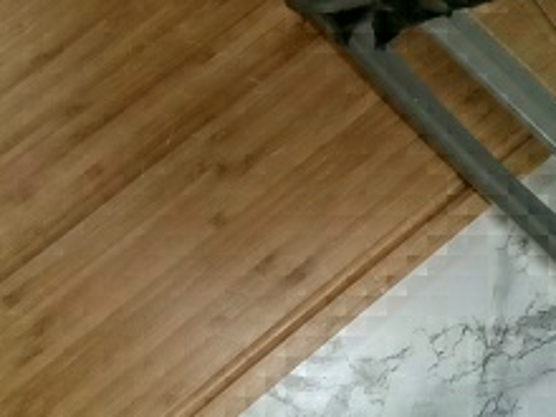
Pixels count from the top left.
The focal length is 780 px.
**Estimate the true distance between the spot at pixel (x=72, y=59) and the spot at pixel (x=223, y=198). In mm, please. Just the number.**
122

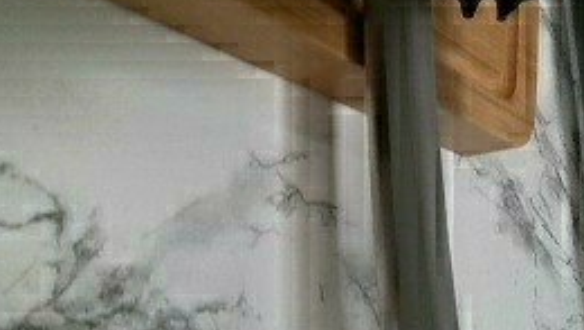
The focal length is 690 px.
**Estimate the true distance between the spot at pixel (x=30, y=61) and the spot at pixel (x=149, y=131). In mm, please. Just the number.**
26

